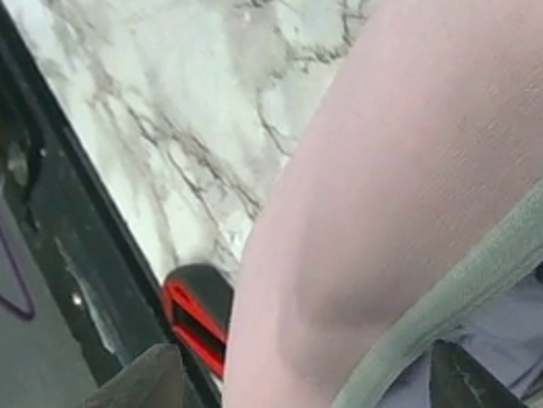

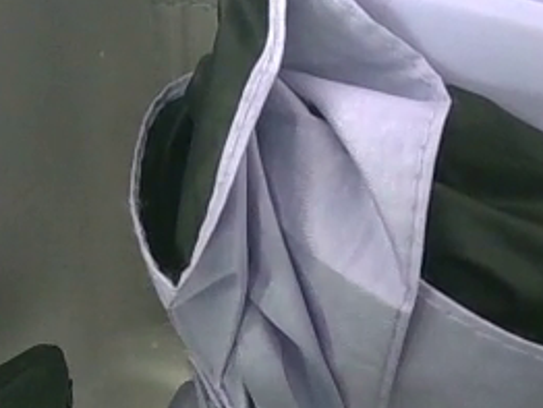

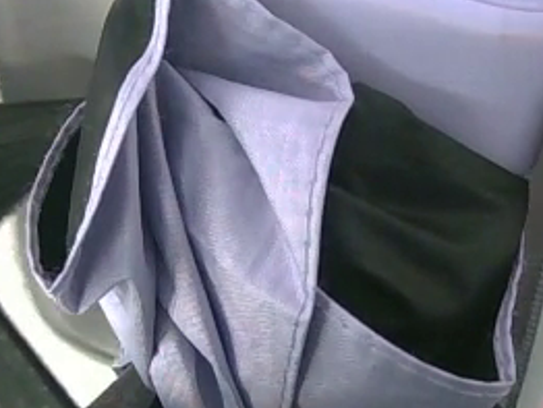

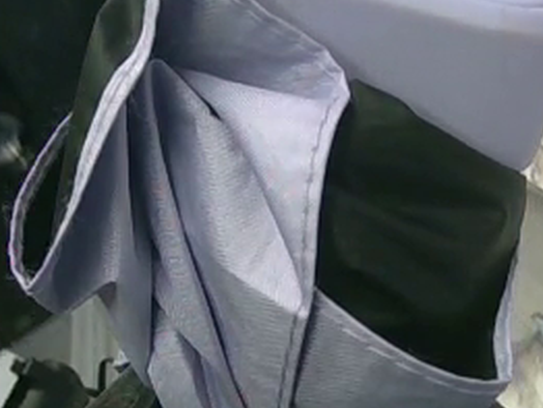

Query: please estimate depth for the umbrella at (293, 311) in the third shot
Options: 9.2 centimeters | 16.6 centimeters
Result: 9.2 centimeters
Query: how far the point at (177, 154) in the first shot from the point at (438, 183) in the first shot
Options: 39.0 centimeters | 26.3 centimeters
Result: 26.3 centimeters
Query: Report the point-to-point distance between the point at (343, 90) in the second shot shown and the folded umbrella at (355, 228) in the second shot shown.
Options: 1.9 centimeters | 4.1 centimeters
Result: 1.9 centimeters
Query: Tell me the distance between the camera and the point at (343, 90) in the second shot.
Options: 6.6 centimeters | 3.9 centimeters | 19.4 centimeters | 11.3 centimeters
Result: 11.3 centimeters
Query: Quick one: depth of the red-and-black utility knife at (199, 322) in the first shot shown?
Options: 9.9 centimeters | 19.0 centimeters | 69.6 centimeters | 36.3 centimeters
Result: 36.3 centimeters
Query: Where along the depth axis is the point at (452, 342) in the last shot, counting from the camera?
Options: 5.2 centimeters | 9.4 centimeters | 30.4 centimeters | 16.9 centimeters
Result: 9.4 centimeters
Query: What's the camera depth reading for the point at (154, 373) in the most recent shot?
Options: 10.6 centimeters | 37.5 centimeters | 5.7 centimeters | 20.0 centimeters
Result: 10.6 centimeters
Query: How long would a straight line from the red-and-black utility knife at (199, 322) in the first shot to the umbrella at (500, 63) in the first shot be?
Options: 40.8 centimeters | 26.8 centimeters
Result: 26.8 centimeters
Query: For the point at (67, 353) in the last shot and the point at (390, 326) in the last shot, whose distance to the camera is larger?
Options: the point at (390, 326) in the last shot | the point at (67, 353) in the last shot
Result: the point at (67, 353) in the last shot
